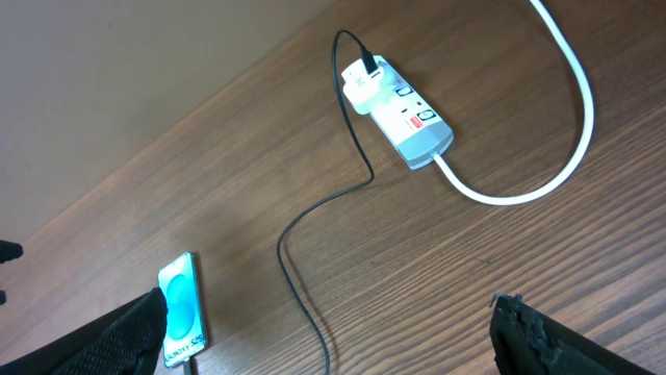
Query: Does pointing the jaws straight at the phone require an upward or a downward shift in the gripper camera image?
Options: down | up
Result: down
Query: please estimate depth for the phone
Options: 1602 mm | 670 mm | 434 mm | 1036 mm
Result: 434 mm
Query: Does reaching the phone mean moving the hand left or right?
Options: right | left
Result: left
